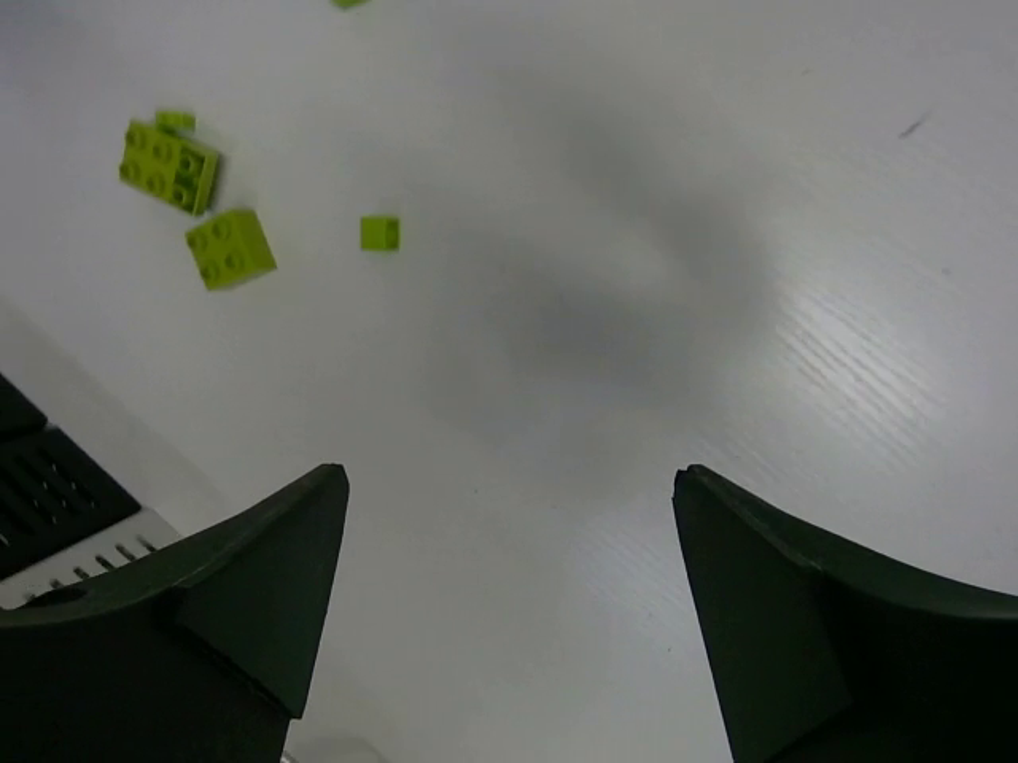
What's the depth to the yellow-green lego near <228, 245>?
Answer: It's about 30.6 cm away.
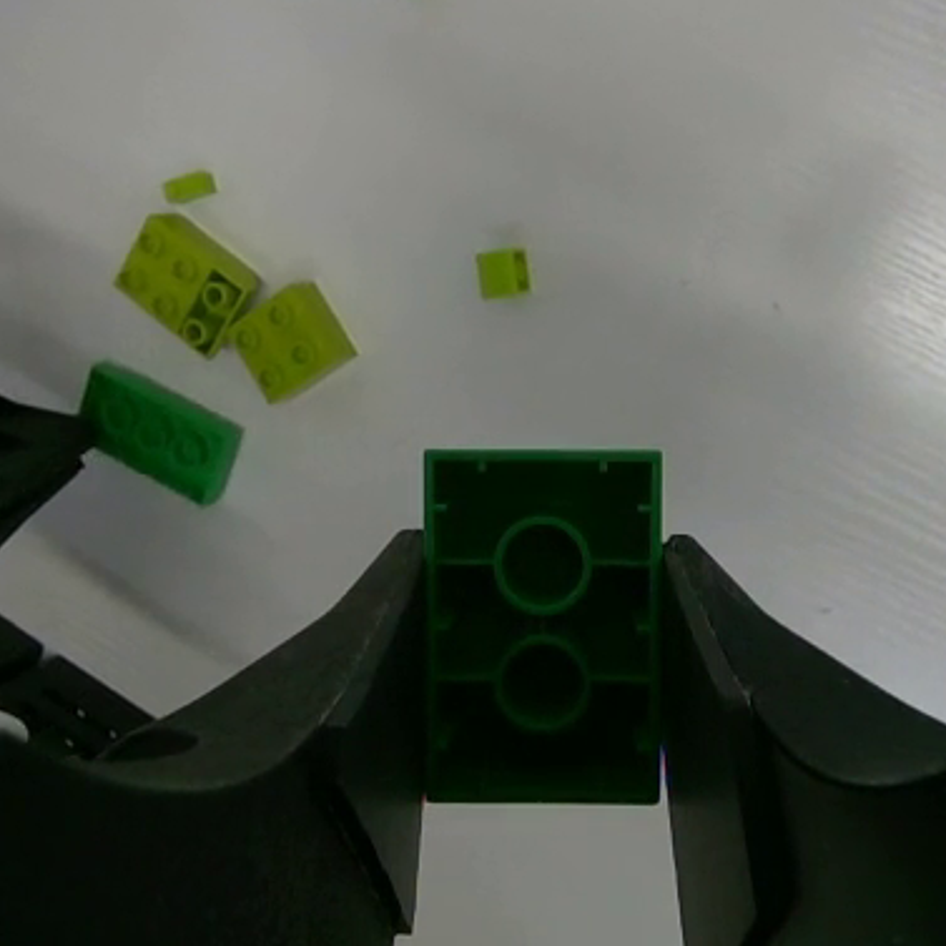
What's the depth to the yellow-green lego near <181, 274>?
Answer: It's about 35.2 cm away.
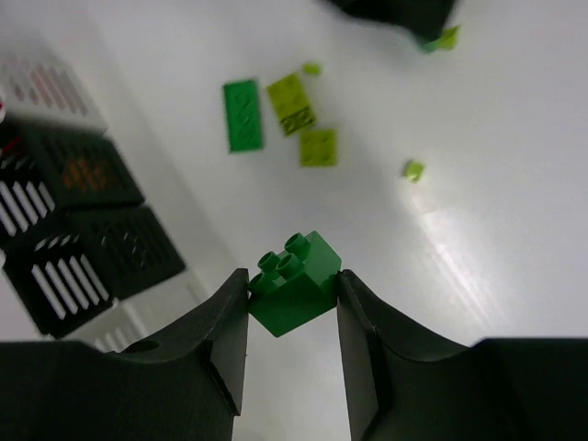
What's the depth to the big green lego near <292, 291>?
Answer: It's about 13.2 cm away.
